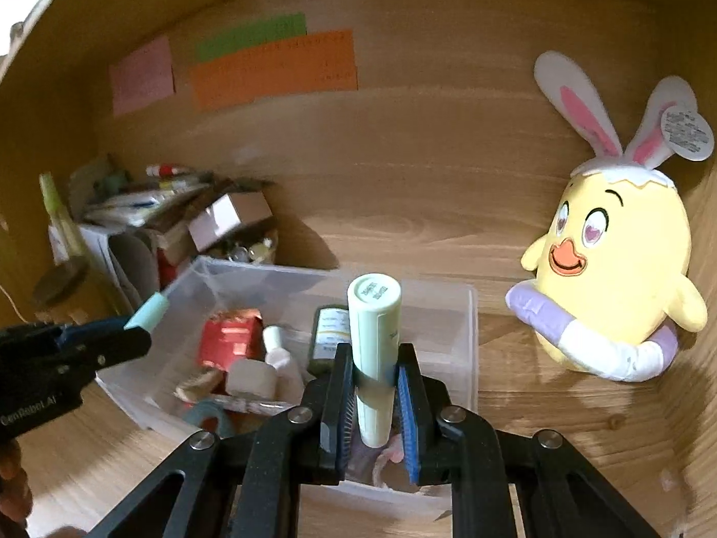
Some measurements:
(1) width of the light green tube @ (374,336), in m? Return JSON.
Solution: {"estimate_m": 0.015}
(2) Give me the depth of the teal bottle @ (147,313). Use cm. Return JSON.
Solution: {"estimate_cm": 16.4}
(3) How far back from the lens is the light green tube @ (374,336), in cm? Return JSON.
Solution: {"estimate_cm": 9.4}
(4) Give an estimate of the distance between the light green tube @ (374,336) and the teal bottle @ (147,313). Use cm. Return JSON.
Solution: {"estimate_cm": 15.9}
